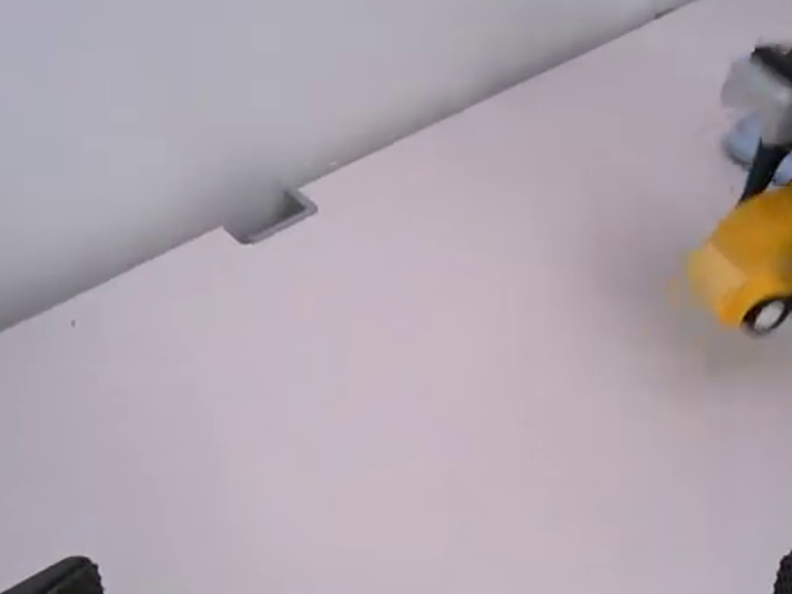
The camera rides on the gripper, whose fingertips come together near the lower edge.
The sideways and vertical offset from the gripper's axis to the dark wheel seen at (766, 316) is 18.6 centimetres right and 8.6 centimetres down.
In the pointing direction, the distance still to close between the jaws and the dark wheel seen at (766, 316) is 28.7 centimetres.
